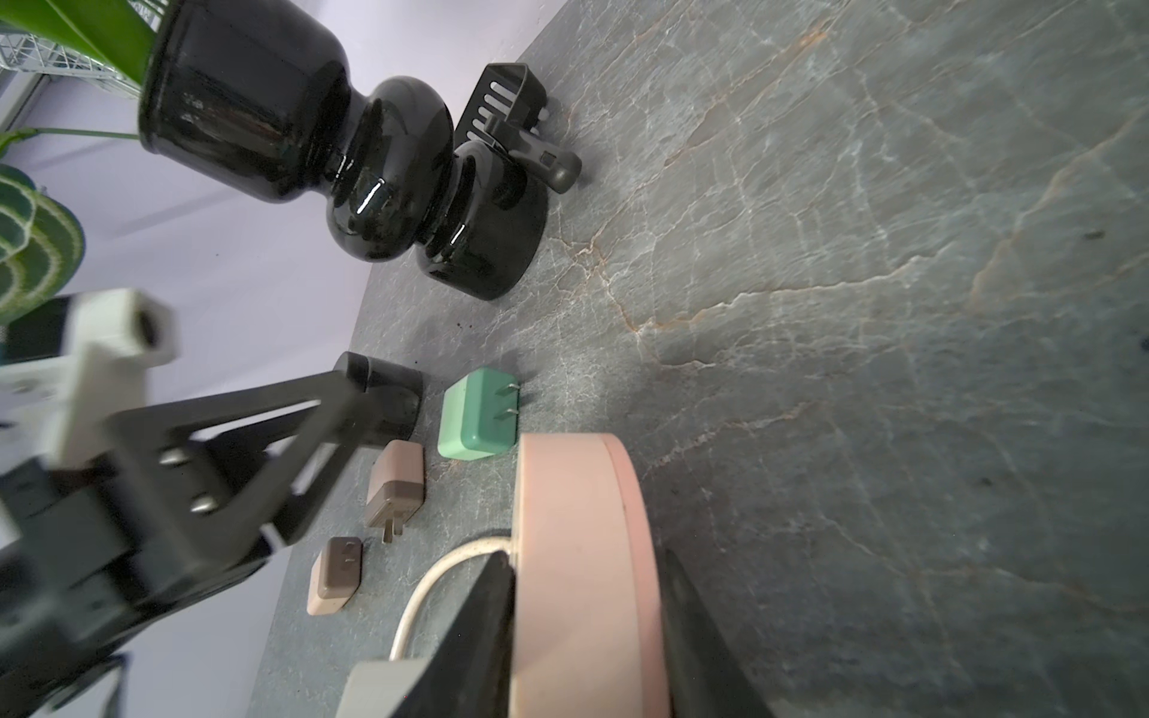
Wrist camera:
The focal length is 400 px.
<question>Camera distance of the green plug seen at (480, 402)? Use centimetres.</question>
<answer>21.5 centimetres</answer>
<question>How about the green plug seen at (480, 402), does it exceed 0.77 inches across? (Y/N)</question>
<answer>Y</answer>
